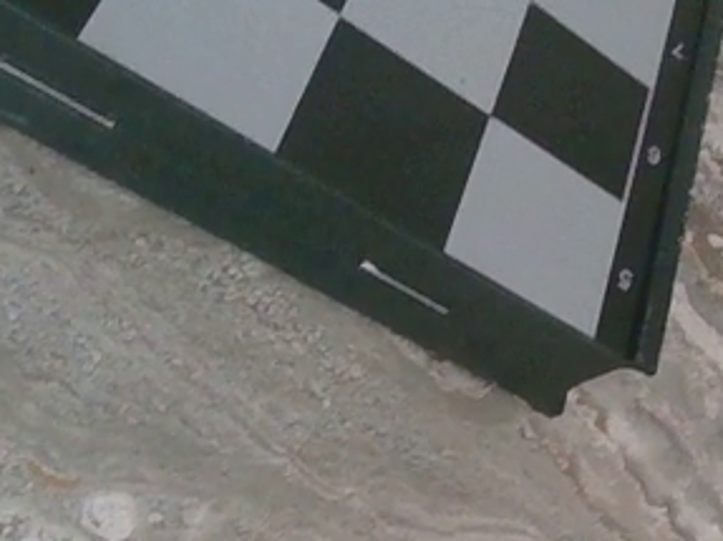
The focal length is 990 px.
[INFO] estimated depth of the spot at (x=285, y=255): 0.232 m
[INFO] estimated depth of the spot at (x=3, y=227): 0.219 m
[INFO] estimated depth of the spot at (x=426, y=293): 0.225 m
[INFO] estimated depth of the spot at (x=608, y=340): 0.221 m
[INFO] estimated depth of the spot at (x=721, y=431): 0.281 m
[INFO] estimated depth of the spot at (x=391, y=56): 0.226 m
